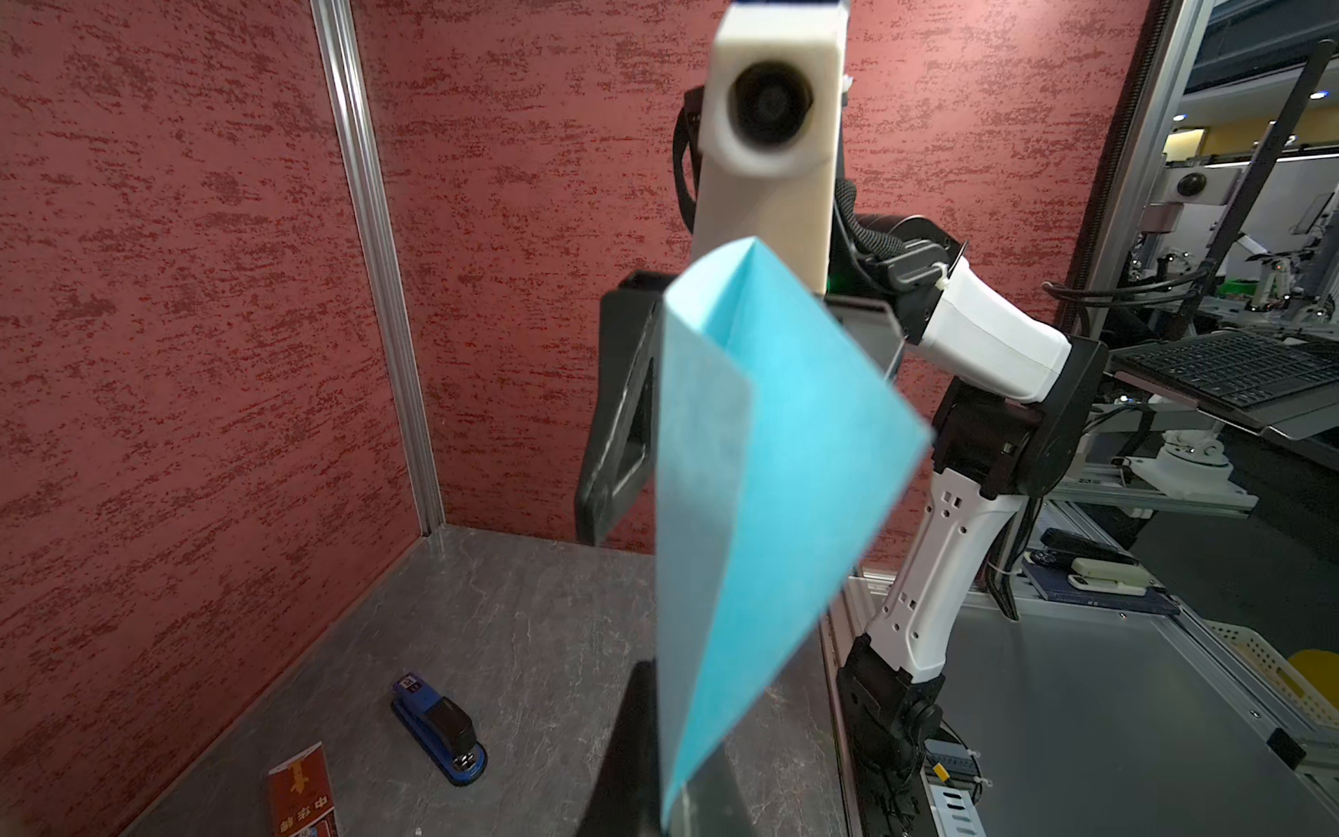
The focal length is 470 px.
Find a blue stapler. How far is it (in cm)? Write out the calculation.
Position in the image: (434, 719)
Edge pixels: (402, 677), (480, 775)
Apparent size = √((480 − 402)² + (775 − 677)²) = 125 px
Real size ≈ 14.9 cm
Depth = focal length × real size / apparent size = 470 × 14.9 / 125 = 56.0 cm
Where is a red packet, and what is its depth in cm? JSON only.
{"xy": [300, 780], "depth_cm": 49.8}
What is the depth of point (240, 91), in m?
0.546
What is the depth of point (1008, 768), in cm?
53.5
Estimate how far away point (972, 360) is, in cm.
33.7
